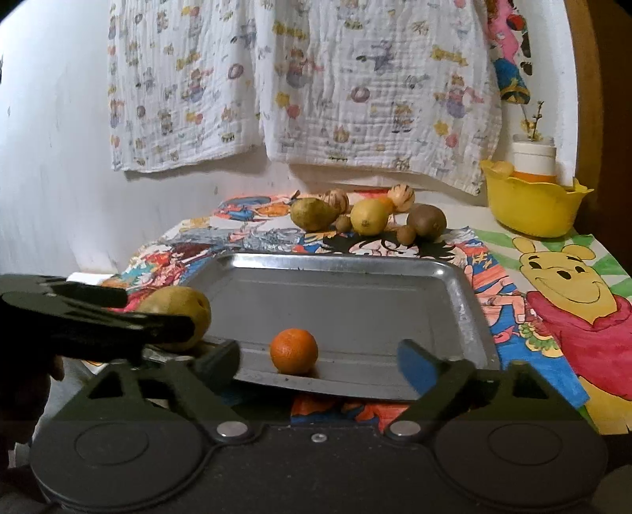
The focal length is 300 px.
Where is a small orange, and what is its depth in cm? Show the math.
Pixel: (294, 351)
Edges: (269, 352), (318, 352)
Span in pixels = 318 - 269 = 49 px
Real span ~ 3.4 cm
Distance = focal length * real span / span in pixels = 300 * 3.4 / 49 = 20.8 cm
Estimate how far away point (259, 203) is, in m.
0.611
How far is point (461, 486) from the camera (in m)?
0.037
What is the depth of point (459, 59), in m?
0.390
